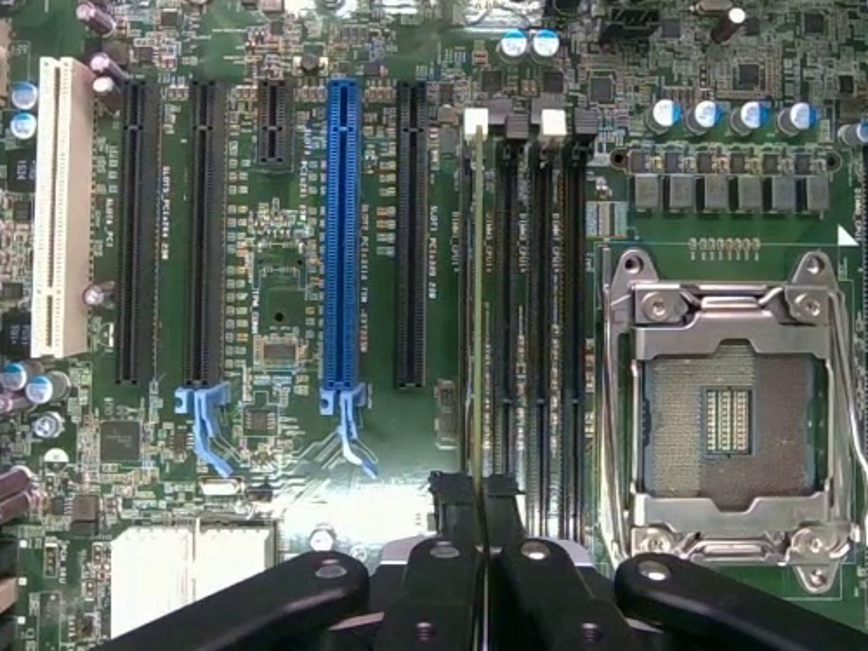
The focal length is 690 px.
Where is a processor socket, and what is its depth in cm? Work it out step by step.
Location: (735, 415)
Endpoints: (735, 561), (740, 284)
Apparent size = √((740 - 735)² + (561 - 284)²) = 277 px
Physical size ≈ 8.3 cm
Distance from the camera = focal length · physical size / apparent size = 690 · 8.3 / 277 = 20.7 cm
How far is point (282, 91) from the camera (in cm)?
20.8
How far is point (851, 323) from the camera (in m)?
0.208
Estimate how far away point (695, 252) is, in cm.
20.9
